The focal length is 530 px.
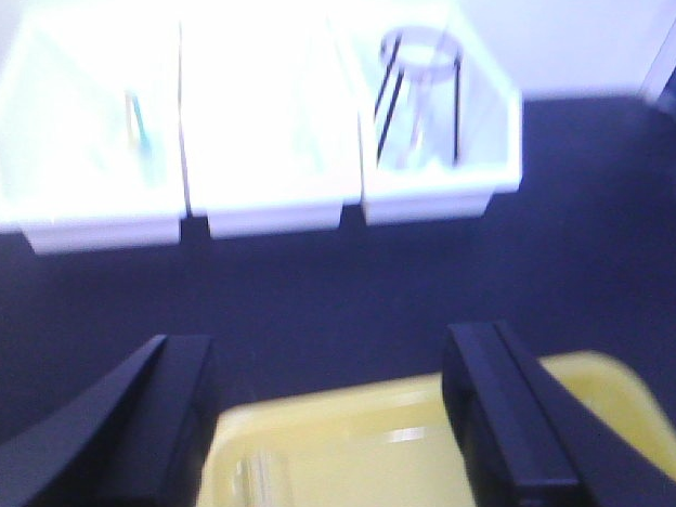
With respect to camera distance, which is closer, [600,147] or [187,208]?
[187,208]

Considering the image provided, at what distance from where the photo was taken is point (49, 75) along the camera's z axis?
534 mm

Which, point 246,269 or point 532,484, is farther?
point 246,269

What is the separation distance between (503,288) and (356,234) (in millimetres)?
147

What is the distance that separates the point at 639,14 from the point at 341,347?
582mm

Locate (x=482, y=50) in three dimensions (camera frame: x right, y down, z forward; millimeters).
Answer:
(152, -215, 563)

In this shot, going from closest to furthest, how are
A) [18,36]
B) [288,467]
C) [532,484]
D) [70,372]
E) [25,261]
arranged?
1. [532,484]
2. [288,467]
3. [70,372]
4. [25,261]
5. [18,36]

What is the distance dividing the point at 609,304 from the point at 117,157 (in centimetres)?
50.6

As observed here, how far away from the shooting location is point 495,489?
3.20 inches

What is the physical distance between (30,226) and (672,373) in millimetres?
554

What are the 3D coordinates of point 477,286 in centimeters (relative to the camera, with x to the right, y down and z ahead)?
(12.9, 3.1, 50.1)

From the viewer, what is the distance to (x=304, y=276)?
494 millimetres

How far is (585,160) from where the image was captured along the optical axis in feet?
2.093

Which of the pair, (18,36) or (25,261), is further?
(18,36)

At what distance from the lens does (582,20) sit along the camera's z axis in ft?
2.186

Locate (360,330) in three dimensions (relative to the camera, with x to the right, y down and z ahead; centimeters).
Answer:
(1.9, 6.6, 46.0)

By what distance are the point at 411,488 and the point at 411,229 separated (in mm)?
251

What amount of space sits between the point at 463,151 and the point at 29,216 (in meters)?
0.428

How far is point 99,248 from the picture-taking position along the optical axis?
501 millimetres

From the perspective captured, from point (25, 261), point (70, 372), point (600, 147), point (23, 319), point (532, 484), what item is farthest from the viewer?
point (600, 147)

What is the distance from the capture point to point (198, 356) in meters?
0.104

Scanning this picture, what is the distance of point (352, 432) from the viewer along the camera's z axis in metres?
0.390

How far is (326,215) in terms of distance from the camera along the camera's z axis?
533 mm
